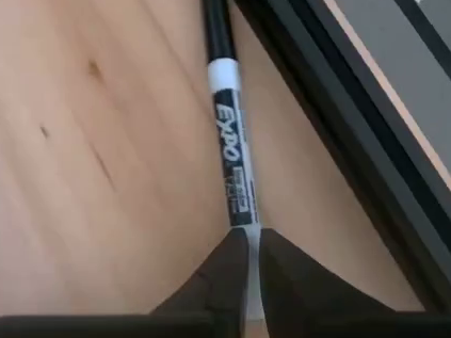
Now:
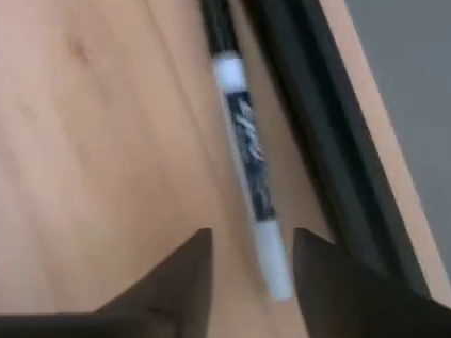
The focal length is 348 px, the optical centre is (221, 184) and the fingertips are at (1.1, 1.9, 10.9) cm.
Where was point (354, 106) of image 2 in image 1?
[376, 86]
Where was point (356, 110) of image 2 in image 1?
[379, 90]
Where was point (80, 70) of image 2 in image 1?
[97, 89]
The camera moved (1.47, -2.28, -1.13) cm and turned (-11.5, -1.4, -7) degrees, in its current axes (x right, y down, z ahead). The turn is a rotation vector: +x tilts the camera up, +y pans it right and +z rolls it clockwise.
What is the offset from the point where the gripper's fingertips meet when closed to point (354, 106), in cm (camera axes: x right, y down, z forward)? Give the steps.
Same point in image 1: (376, 86)
Lens distortion: small
Without the rotation = (376, 86) rotated by (11.5, 1.4, 7) degrees = (415, 26)
Disparity in y = 26 - 106 = -80 px
Pixels from centre = 26 - 184 = -158 px
Depth = (focal length * move down - pixels from centre * move ahead) / disparity = (348 * (-2.28) - (-158) * (-1.13)) / (-80) = (-793.44 - 178.54) / (-80) = -971.98 / (-80) = 12.1 cm
Right of the camera = (x - centre x) * depth / focal length = (354 - 221) * 12.1 / 348 = 4.6 cm
Down from the camera = (y - centre y) * depth / focal length = (106 - 184) * 12.1 / 348 = -2.7 cm
Offset = (right, down, depth) - fingertips = (4.6, -2.7, 12.1) - (1.1, 1.9, 10.9) = (3.5, -4.6, 1.2) cm
Between the fingers? no
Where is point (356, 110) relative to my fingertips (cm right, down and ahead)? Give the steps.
Same point in image 1: (379, 90)
Lens distortion: small
Without the rotation = (379, 90) rotated by (11.5, 1.4, 7) degrees = (417, 31)
Disparity in y = 31 - 110 = -79 px
Pixels from centre = 31 - 184 = -153 px
Depth = (focal length * move down - pixels from centre * move ahead) / disparity = (348 * (-2.28) - (-153) * (-1.13)) / (-79) = (-793.44 - 172.89) / (-79) = -966.33 / (-79) = 12.2 cm
Right of the camera = (x - centre x) * depth / focal length = (356 - 221) * 12.2 / 348 = 4.7 cm
Down from the camera = (y - centre y) * depth / focal length = (110 - 184) * 12.2 / 348 = -2.6 cm
Offset = (right, down, depth) - fingertips = (4.7, -2.6, 12.2) - (1.1, 1.9, 10.9) = (3.6, -4.5, 1.3) cm
Between the fingers? no
